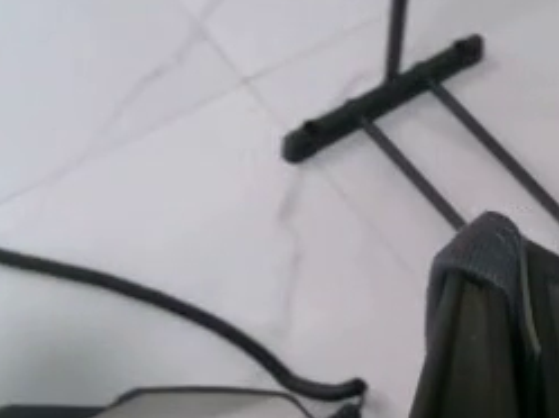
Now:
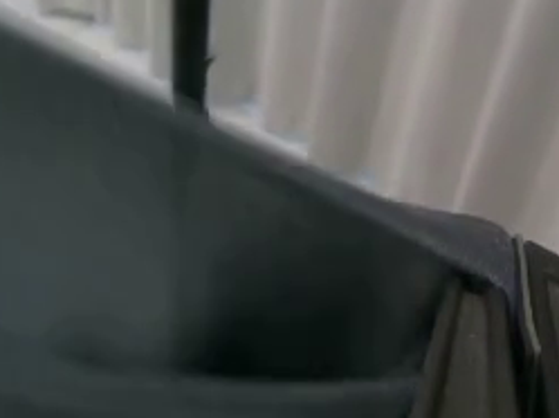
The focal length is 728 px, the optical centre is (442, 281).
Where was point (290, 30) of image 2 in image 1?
out of view
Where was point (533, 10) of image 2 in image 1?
out of view
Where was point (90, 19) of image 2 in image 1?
out of view
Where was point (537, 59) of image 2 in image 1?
out of view
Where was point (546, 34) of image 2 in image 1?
out of view
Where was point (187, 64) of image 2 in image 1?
out of view
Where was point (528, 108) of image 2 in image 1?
out of view
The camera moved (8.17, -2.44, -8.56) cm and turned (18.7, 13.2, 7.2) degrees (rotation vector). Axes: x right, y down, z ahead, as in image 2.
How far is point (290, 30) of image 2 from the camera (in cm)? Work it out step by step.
In image 1: out of view, so can't triangulate
Depth ≈ 165.4 cm
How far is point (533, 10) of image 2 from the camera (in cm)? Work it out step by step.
In image 1: out of view, so can't triangulate
Depth ≈ 127.5 cm
